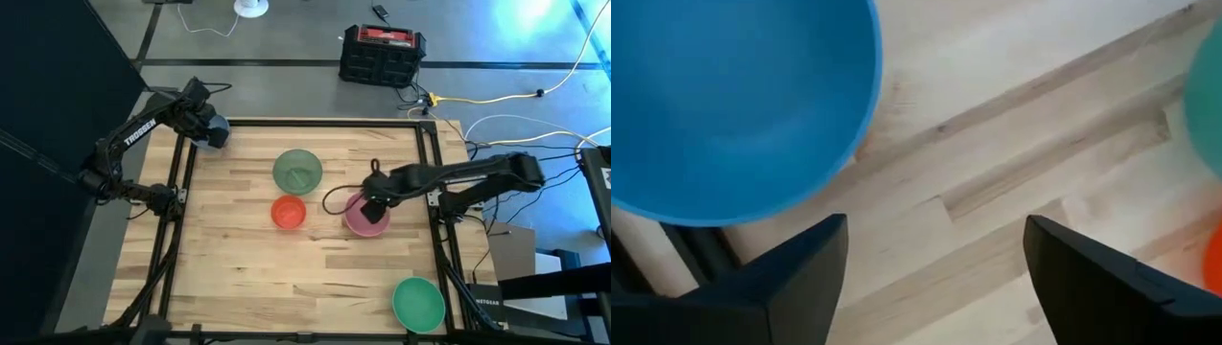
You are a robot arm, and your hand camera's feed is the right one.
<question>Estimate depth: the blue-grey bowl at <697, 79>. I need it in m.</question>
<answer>~0.204 metres</answer>
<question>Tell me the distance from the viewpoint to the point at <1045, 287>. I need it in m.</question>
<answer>~0.094 metres</answer>
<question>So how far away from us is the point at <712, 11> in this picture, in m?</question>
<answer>~0.200 metres</answer>
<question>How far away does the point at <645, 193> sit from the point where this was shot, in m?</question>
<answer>~0.164 metres</answer>
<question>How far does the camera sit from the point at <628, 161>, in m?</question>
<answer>~0.170 metres</answer>
